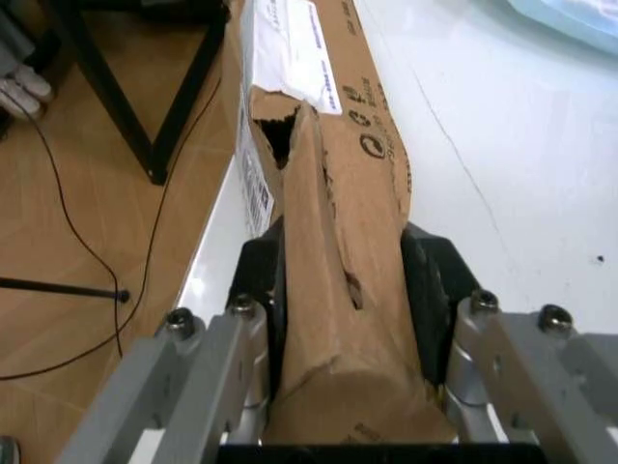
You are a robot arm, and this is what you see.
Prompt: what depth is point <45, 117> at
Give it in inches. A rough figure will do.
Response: 58

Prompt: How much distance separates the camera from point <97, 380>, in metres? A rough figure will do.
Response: 0.96

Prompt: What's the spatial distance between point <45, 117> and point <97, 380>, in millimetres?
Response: 1094

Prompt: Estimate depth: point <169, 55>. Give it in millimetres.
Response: 1583

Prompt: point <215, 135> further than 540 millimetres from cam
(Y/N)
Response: Y.

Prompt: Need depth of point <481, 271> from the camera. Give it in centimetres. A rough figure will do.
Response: 17

